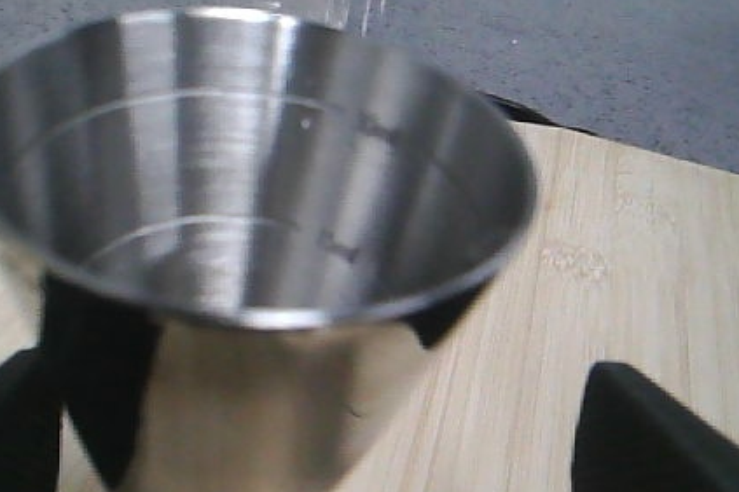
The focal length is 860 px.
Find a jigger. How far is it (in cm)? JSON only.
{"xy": [252, 206], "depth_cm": 10.4}
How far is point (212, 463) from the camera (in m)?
0.069
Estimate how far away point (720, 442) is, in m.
0.090
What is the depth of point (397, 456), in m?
0.189
